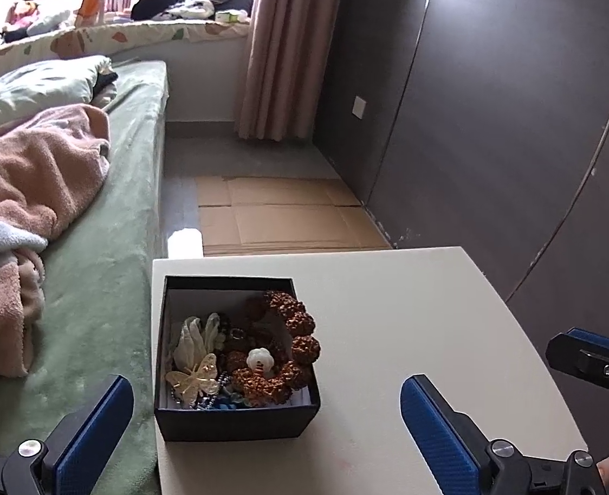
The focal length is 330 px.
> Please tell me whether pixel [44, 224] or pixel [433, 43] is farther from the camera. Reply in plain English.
Between pixel [44, 224] and pixel [433, 43], the one lying at greater depth is pixel [433, 43].
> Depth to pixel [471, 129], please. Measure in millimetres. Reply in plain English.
Pixel [471, 129] sits 826 mm from the camera.
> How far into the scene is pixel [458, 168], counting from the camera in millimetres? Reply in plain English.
Measured from the camera, pixel [458, 168] is 894 mm away.
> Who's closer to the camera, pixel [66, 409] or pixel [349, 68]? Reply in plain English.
Of pixel [66, 409] and pixel [349, 68], the camera is closer to pixel [66, 409].
